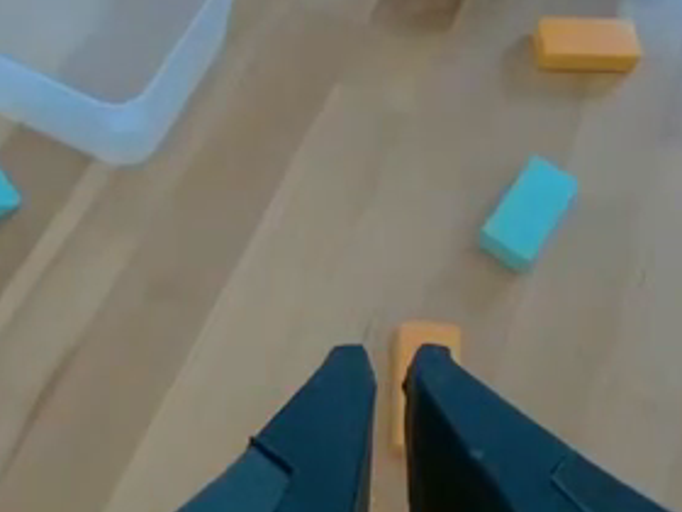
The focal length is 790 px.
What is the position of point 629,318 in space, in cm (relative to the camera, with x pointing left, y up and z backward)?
(-15.2, -3.3, -42.2)

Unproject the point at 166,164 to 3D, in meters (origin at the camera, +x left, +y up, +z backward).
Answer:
(0.095, 0.049, -0.424)

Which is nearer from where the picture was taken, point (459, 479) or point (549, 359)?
point (459, 479)

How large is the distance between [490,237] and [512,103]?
0.340ft

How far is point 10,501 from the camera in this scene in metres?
0.335

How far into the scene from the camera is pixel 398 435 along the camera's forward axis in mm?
372

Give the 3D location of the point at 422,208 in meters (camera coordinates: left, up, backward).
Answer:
(-0.044, 0.026, -0.435)

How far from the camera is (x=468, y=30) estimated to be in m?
0.500

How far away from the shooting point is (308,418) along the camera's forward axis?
0.082 m

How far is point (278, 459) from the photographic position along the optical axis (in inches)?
2.83

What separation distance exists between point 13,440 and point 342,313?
16.5 cm

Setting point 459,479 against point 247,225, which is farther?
point 247,225

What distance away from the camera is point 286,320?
0.393 meters

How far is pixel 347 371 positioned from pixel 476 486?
0.096ft

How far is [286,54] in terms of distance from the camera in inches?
18.52

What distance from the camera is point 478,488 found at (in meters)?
0.069

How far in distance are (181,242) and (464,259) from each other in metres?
0.149

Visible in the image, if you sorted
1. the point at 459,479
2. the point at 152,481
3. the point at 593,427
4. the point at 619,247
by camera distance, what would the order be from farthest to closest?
the point at 619,247 > the point at 593,427 > the point at 152,481 > the point at 459,479

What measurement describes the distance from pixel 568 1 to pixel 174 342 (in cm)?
34.6

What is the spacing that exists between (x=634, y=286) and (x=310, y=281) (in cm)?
17.6

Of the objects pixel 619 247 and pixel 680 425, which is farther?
pixel 619 247

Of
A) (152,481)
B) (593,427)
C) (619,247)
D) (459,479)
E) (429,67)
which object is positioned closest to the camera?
(459,479)

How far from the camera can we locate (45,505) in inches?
13.24
